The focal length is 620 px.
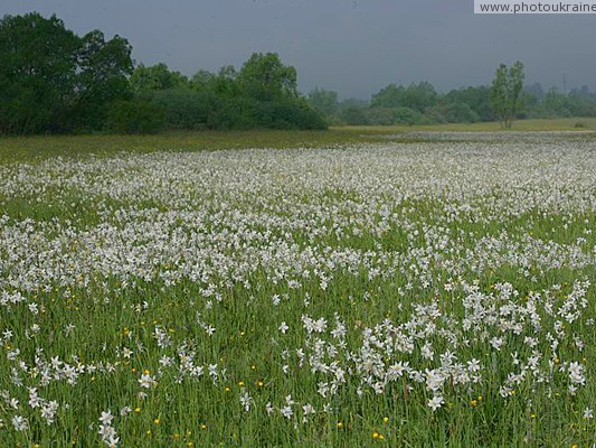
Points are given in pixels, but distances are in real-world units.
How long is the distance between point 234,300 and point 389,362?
216 cm

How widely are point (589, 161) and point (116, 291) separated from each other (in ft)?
70.0

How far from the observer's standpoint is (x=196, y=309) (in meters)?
6.01

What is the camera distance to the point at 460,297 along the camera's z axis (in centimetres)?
594

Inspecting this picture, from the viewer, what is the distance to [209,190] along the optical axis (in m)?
15.3

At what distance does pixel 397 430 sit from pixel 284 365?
1020 millimetres

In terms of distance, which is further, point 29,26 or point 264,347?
point 29,26

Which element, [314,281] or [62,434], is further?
[314,281]

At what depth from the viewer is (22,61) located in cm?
4847

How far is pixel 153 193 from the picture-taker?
48.6 ft

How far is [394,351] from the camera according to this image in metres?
4.69

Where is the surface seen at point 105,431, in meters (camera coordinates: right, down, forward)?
(-1.03, 1.11, 3.35)

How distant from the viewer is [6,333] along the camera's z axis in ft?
16.2

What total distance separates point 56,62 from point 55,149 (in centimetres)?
2303

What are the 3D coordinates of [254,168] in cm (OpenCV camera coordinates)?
(-150, -190, 2137)

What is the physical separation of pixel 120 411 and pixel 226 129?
61.7 metres

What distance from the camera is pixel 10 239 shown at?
863 centimetres

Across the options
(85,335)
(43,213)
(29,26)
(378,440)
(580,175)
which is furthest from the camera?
(29,26)

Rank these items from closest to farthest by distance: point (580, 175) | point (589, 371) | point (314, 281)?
point (589, 371) < point (314, 281) < point (580, 175)

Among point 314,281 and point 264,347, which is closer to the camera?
point 264,347

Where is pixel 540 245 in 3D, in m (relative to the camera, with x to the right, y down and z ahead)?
(3.31, 0.30, 8.47)

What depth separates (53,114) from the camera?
4943 cm

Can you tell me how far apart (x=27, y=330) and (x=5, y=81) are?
47.5 meters
